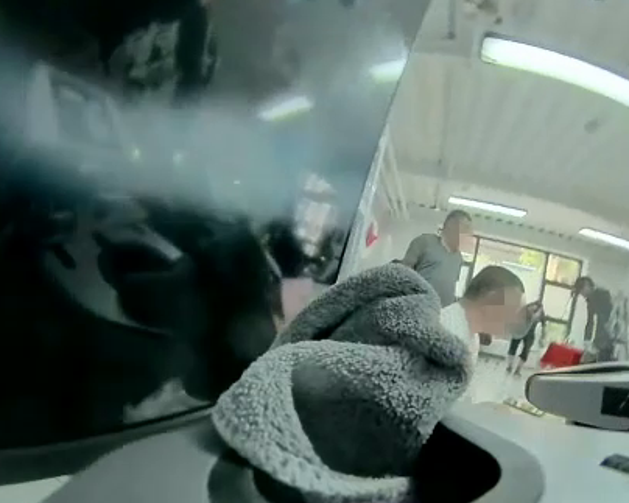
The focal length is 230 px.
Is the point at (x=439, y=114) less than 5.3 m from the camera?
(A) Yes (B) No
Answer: A
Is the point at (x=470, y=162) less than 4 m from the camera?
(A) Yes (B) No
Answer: A
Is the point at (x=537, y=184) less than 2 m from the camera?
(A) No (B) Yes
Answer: A
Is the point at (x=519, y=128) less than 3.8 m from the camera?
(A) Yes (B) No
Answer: A
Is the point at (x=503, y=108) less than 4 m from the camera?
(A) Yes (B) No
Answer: A
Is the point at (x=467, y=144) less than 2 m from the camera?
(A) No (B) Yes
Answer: A
